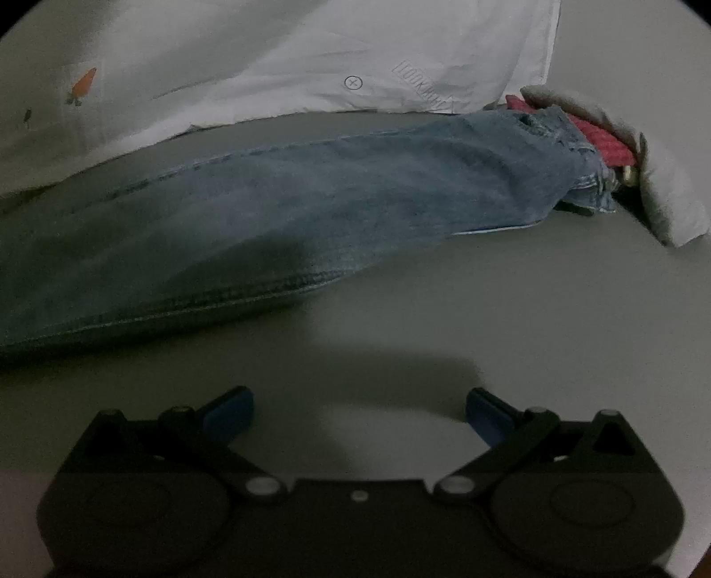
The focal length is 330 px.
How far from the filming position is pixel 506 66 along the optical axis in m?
0.457

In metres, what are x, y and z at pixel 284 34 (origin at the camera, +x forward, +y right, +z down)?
(0.352, -0.102, -0.399)

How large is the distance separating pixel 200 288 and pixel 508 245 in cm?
21.6

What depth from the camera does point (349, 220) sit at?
203mm

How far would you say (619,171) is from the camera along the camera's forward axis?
29.3cm

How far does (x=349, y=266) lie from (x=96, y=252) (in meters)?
0.210

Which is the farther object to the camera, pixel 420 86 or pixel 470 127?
pixel 420 86

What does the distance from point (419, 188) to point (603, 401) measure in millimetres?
189

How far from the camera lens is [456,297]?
192mm

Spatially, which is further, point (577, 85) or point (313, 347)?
point (577, 85)

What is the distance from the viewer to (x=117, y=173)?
33.8cm

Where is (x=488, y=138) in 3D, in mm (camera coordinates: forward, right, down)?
(265, 129, -159)

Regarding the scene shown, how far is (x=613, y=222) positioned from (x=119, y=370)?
468 millimetres

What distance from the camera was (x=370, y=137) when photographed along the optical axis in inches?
11.78

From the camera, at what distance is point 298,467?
0.412 ft

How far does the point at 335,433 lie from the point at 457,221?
0.521ft

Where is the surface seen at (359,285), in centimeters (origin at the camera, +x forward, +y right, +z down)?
(19.6, 0.4, -1.2)

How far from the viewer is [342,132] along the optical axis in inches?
15.37

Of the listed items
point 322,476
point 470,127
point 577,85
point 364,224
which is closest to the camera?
point 322,476

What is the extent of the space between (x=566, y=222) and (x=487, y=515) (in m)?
0.309

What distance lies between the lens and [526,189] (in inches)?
8.92

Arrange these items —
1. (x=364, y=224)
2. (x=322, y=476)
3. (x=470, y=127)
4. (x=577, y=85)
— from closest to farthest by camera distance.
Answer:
(x=322, y=476), (x=364, y=224), (x=470, y=127), (x=577, y=85)

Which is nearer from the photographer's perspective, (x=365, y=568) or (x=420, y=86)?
(x=365, y=568)
